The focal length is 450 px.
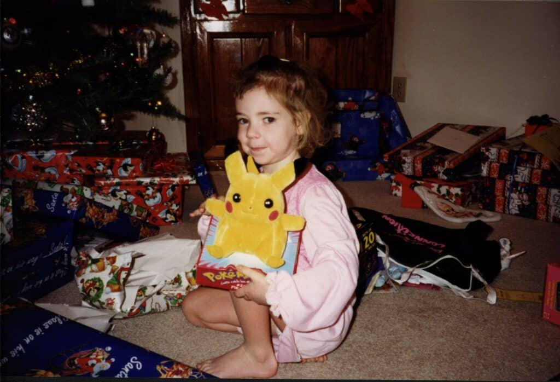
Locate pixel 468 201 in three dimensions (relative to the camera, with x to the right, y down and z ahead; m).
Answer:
(0.80, 0.05, 1.88)

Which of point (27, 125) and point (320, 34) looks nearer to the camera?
point (27, 125)

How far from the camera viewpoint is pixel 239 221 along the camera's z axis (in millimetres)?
763

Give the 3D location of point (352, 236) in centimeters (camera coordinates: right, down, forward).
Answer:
(13, 8, 80)

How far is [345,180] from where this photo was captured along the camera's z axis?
2215 millimetres

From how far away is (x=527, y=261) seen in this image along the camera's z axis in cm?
135

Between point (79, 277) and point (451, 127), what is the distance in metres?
1.73

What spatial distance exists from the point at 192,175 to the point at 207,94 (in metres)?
0.92

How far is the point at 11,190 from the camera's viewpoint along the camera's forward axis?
1.17m

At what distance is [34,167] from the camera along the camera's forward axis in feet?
5.05

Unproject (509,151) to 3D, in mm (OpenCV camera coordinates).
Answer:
(876, -151, 1699)

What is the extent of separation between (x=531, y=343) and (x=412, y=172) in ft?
3.39

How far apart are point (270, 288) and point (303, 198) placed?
185 millimetres

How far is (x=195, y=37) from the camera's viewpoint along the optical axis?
2328mm

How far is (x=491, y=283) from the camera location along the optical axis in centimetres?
124

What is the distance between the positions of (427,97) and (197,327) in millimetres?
1790

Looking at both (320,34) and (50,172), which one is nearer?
(50,172)

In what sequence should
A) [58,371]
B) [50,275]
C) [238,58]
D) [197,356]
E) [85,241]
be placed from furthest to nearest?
[238,58] → [85,241] → [50,275] → [197,356] → [58,371]

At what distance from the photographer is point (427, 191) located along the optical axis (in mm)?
1801

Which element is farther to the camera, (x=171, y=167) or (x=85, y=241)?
(x=171, y=167)

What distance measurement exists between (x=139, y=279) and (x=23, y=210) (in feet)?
1.44

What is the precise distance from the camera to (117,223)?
1.40m

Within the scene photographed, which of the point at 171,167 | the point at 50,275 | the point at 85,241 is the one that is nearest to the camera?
the point at 50,275
